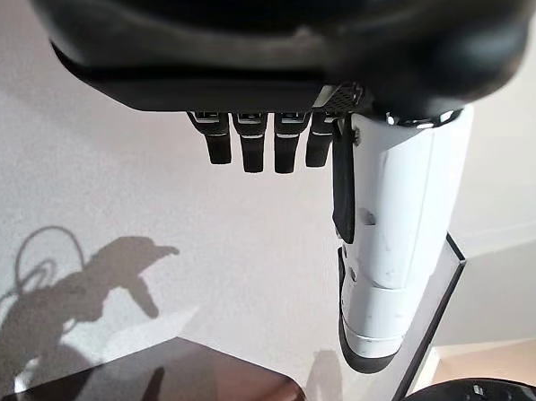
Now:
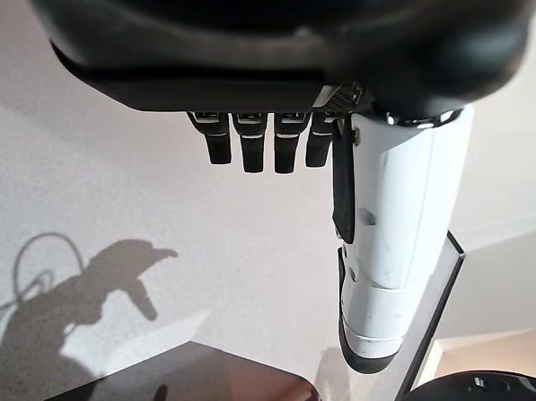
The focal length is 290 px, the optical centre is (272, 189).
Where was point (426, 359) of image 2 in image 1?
[423, 365]
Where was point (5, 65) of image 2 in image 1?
[1, 46]
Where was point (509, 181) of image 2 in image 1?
[513, 188]
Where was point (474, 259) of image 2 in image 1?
[475, 266]
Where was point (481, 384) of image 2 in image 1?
[481, 392]
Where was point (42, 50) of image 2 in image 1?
[39, 38]
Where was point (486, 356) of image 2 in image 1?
[484, 365]
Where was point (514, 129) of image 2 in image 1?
[519, 134]
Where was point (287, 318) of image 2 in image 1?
[281, 318]
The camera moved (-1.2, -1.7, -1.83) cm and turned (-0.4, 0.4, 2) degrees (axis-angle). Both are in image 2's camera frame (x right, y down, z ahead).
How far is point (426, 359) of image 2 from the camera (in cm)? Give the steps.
Same point in image 1: (423, 365)
Lens distortion: small
Without the rotation = (423, 365) rotated by (0.4, -0.4, -2) degrees = (426, 356)
Disparity in y = 356 - 359 = -3 px, too small to triangulate
Depth by eye: about 104.0 cm
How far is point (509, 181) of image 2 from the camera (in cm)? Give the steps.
Same point in image 1: (513, 188)
Lens distortion: small
Without the rotation = (513, 188) rotated by (0.4, -0.4, -2) degrees = (509, 178)
Disparity in y = 178 - 181 = -3 px, too small to triangulate
Depth by eye: about 131.8 cm
